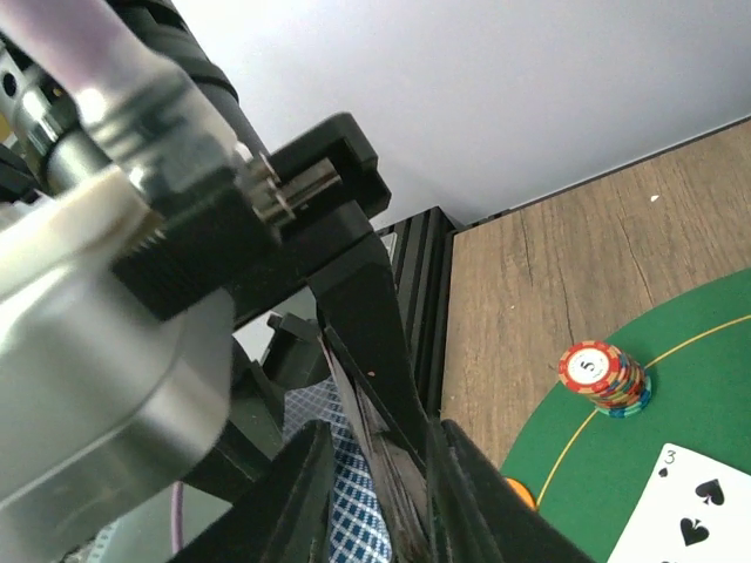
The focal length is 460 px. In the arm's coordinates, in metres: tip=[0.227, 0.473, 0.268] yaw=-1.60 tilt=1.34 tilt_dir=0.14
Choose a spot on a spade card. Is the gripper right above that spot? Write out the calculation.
Spade card: at (692, 513)
Spot straight below the gripper: (380, 446)
Error right in the picture: about 0.044 m
Error up in the picture: about 0.056 m, after correcting for the viewing angle (in raw pixels, the point is below the landing spot)
Picture right, in the arm's axes = (cos(yaw), sin(yaw)) = (cos(-1.60), sin(-1.60)) = (-0.029, -1.000)
Picture up, in the arm's axes = (-sin(yaw), cos(yaw)) = (1.000, -0.029)
Move = error right * picture right + error up * picture up = 0.044 * (-0.029, -1.000) + 0.056 * (1.000, -0.029) = (0.055, -0.046) m
Target = tip + move = (0.227, 0.473) + (0.055, -0.046) = (0.282, 0.427) m
Length of the move = sqrt(0.055^2 + (-0.046)^2) = 0.072 m
Lined up (within 0.02 m)? 0.072 >= 0.02, so no
